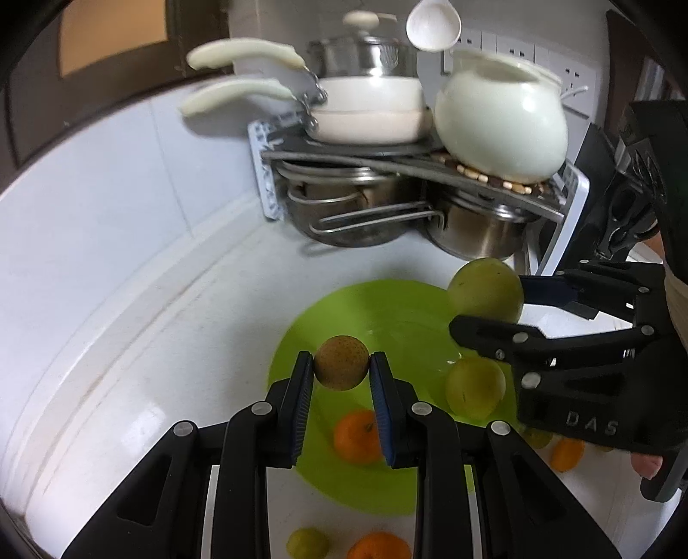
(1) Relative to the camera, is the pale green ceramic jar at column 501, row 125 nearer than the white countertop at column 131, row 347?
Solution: yes
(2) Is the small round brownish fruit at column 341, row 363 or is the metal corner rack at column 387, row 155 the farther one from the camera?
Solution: the metal corner rack
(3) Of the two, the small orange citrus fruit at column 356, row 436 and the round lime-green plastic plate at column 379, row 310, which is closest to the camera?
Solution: the small orange citrus fruit
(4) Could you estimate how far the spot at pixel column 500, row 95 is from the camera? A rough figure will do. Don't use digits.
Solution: fifteen centimetres
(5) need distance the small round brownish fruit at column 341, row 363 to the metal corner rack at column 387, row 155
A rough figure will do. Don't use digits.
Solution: twenty-three centimetres
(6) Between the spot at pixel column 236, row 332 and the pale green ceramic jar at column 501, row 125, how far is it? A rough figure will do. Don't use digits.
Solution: thirty-two centimetres
